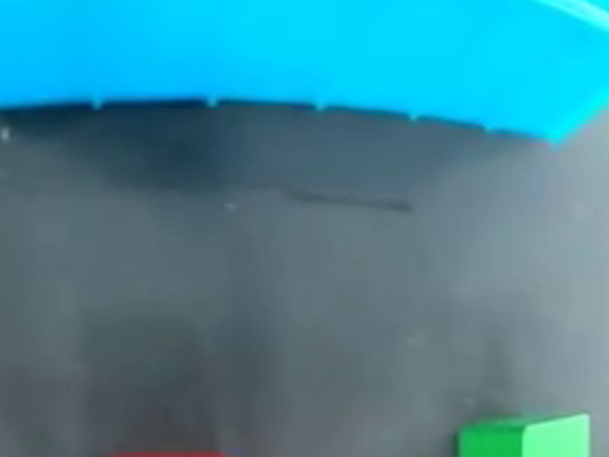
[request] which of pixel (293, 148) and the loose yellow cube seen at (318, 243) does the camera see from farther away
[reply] Not in view
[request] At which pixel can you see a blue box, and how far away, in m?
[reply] (268, 33), 0.120 m
